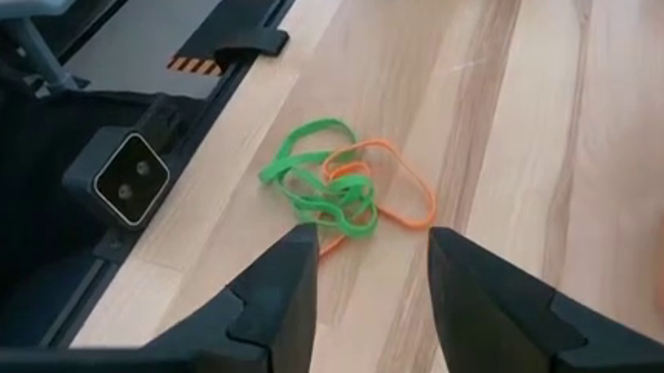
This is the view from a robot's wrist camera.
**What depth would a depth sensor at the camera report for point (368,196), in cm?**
about 26.6 centimetres

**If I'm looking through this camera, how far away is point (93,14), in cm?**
about 206.9 centimetres

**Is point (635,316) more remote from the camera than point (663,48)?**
no

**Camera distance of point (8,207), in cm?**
about 54.1 centimetres

